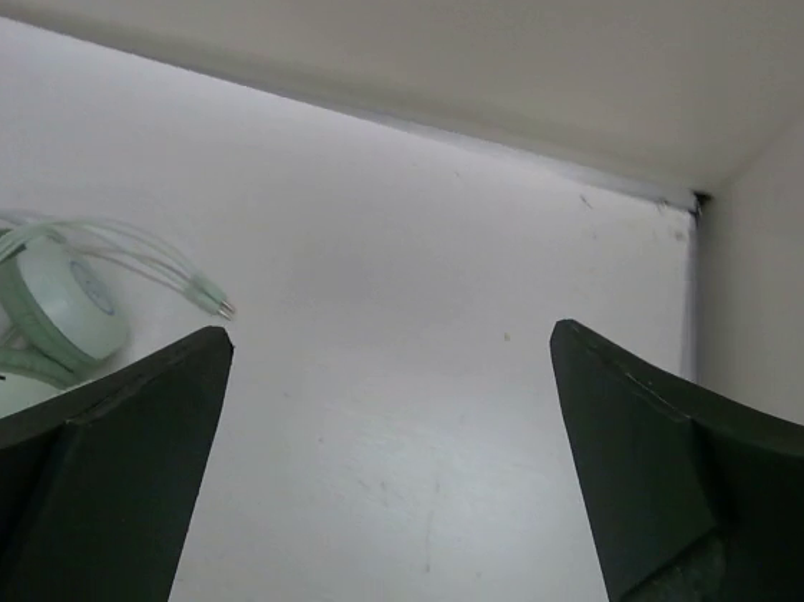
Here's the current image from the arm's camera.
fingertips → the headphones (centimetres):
35.3
